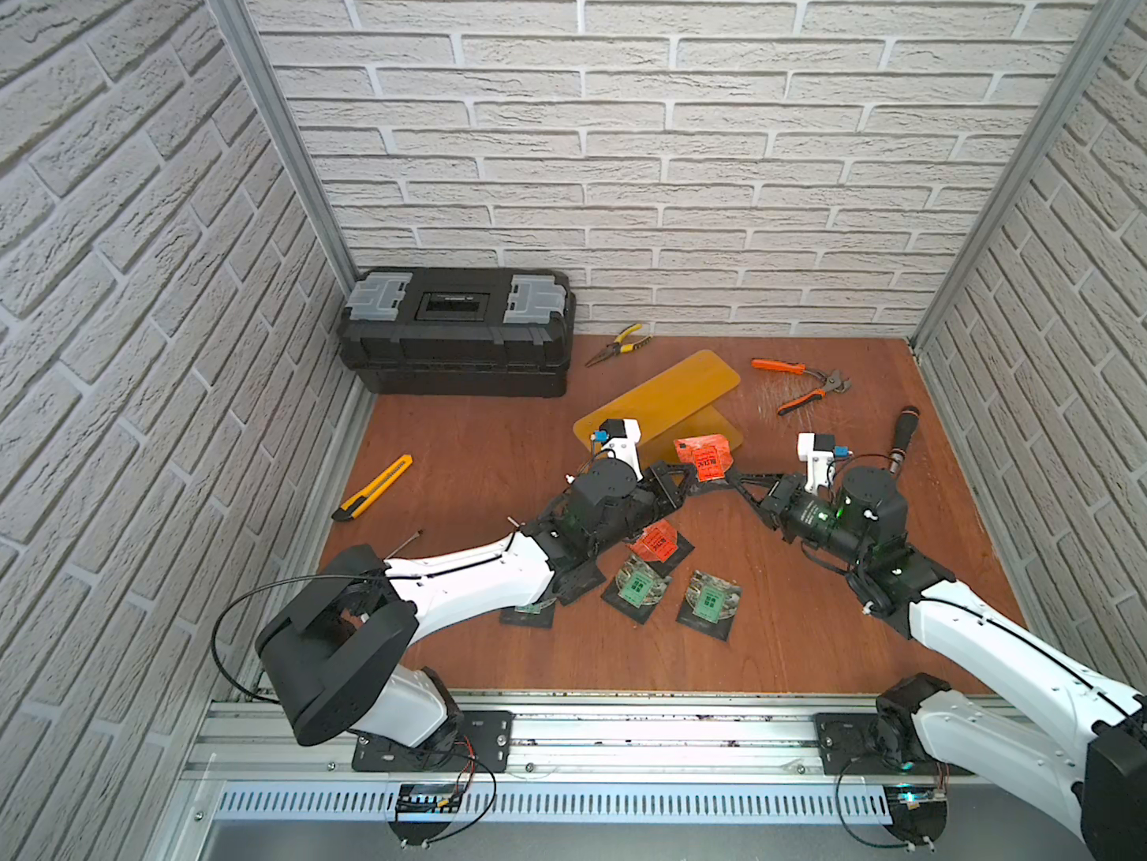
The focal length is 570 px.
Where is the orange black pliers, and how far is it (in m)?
(833, 383), 1.145 m
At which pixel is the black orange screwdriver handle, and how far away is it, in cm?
(907, 419), 108.1 cm
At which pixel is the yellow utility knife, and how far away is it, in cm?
(373, 486), 98.6 cm
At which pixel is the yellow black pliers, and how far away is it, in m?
(604, 353), 1.198 m
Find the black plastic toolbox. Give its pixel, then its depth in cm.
(507, 333), 100.3 cm
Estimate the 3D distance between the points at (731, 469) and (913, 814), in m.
0.484
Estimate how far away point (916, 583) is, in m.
0.602
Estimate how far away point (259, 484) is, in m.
0.872
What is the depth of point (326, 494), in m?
1.043
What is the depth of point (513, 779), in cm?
73.1
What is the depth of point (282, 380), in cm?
93.2
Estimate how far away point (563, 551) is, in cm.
63.4
